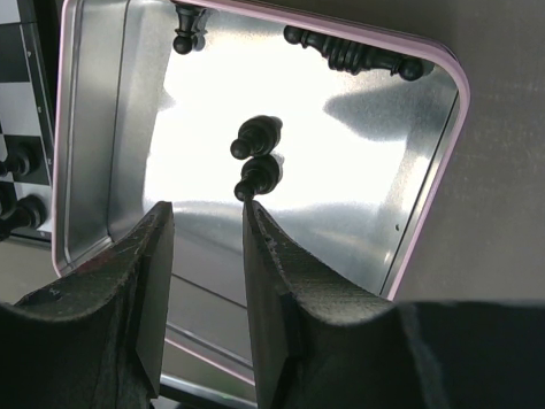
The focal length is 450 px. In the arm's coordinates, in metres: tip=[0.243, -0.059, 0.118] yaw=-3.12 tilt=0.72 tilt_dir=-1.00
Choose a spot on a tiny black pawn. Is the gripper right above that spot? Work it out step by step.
Tiny black pawn: at (190, 14)
Going straight down, the gripper lands at: (291, 139)
Gap right in the picture ≈ -0.052 m
Gap up in the picture ≈ 0.064 m
Picture right, in the arm's axes = (cos(yaw), sin(yaw)) = (cos(-3.12), sin(-3.12)) = (-1.000, -0.022)
Picture up, in the arm's axes = (-sin(yaw), cos(yaw)) = (0.022, -1.000)
Move = gap right * picture right + gap up * picture up = -0.052 * (-1.000, -0.022) + 0.064 * (0.022, -1.000) = (0.053, -0.063) m
Target = tip + move = (0.243, -0.059) + (0.053, -0.063) = (0.296, -0.122) m
Length of the move = sqrt(0.053^2 + (-0.063)^2) = 0.082 m
Lined up (within 0.02 m)? 0.082 >= 0.02, so no
